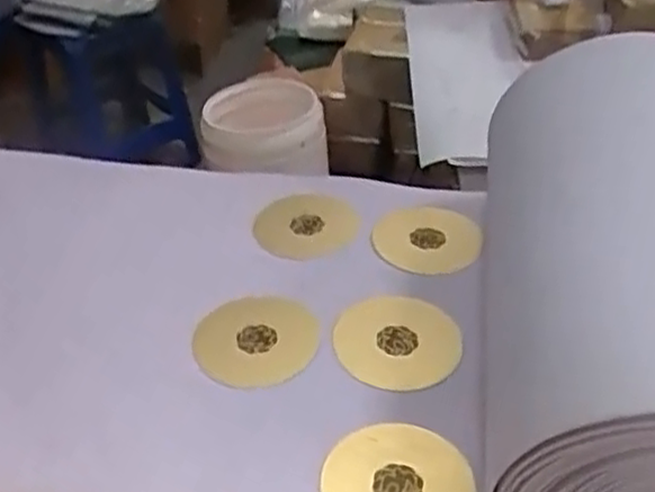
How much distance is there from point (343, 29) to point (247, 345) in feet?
1.835

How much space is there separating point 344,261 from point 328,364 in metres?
0.076

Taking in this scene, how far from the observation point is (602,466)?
230 mm

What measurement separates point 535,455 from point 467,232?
226 mm

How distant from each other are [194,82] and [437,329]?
85.88 inches

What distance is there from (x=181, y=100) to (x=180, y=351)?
1891 millimetres

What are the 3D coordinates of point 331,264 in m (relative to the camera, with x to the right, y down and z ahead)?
(0.002, 0.010, 0.421)

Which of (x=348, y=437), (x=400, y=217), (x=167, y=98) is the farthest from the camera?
(x=167, y=98)

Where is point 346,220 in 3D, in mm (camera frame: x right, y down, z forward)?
(11, -15, 453)

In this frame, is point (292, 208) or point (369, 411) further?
point (292, 208)

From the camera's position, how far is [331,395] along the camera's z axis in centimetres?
34.8

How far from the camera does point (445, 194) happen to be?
0.477m

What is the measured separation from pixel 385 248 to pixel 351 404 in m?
0.110

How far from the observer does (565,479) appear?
9.27 inches

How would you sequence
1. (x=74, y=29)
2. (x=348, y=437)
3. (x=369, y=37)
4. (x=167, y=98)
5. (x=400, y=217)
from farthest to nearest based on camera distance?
(x=167, y=98)
(x=74, y=29)
(x=369, y=37)
(x=400, y=217)
(x=348, y=437)

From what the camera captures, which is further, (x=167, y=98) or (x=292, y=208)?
(x=167, y=98)

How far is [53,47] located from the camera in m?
1.940

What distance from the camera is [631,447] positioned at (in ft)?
0.729

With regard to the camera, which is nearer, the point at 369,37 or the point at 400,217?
the point at 400,217

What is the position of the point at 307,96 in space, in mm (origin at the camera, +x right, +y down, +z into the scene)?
(-15, -116, 611)

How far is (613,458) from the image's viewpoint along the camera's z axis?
0.226 metres

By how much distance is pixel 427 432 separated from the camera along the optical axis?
1.073 feet

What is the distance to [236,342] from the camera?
37.4 centimetres
